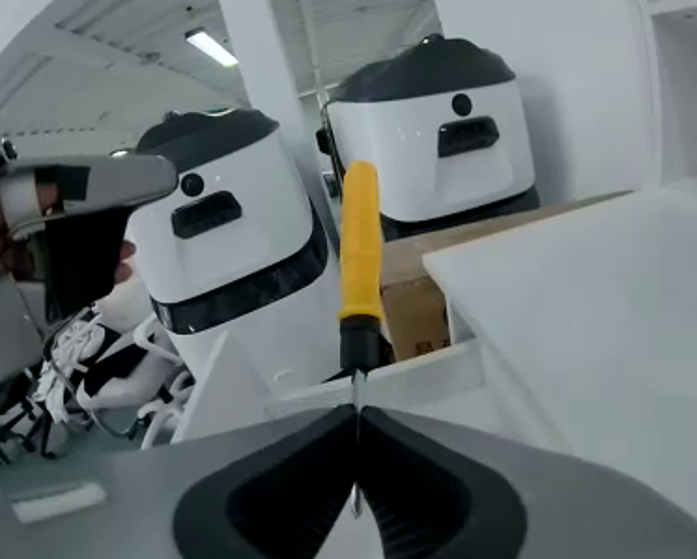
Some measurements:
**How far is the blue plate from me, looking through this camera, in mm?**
not in view

**Locate the yellow-handled screwdriver and estimate the distance from the camera (mm).**
361,242, 115 millimetres

**depth from camera for the point at 126,402
[mm]**
795 millimetres

